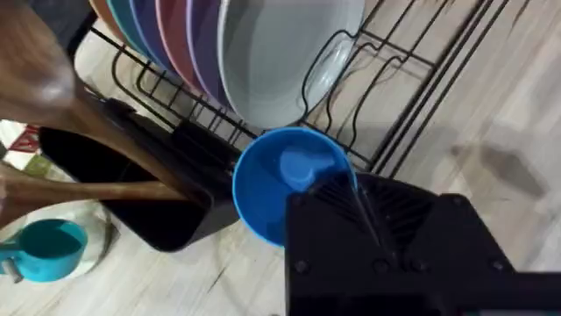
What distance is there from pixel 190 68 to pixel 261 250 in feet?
0.623

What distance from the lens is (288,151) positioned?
0.675ft

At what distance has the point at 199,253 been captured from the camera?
338 millimetres

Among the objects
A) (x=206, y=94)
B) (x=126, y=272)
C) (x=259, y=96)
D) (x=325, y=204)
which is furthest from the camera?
(x=126, y=272)

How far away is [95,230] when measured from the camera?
346 mm

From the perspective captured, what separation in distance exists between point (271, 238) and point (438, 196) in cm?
9.4

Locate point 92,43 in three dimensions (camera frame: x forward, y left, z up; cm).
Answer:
(40.1, 23.3, 14.8)

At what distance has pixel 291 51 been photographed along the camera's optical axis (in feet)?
0.924

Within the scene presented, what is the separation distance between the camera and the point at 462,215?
14.9 centimetres

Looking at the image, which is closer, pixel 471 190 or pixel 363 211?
pixel 363 211

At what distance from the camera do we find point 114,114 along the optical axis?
9.84 inches

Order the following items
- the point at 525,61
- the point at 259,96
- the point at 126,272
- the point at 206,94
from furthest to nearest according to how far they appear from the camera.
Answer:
the point at 126,272 → the point at 525,61 → the point at 259,96 → the point at 206,94

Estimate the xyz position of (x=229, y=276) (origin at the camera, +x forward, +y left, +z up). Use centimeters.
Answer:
(32.9, 5.0, -11.8)

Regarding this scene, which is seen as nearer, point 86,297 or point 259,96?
point 259,96

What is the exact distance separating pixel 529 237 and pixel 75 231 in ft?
1.403

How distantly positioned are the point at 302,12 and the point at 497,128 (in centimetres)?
21.0

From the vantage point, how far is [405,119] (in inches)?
12.42

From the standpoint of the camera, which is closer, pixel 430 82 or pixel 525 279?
pixel 525 279

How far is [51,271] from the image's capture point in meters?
0.284

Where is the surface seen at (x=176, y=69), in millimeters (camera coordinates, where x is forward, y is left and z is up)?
(245, 78, 70)

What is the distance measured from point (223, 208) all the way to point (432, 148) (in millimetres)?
210

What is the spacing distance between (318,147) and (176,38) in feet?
0.407

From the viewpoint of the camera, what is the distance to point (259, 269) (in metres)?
0.324
